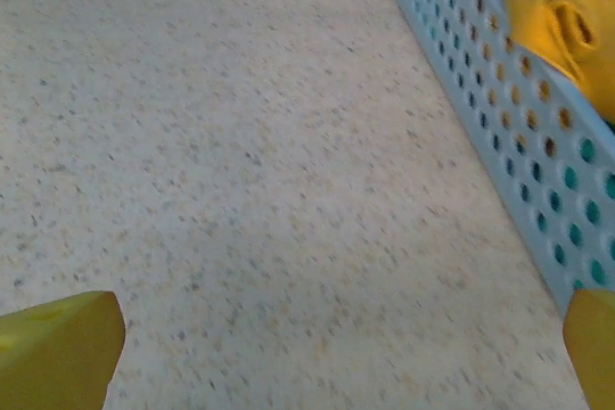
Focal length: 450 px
The gap between the jaw tips and the perforated white basket located at (505,115) is about 0.140 m.
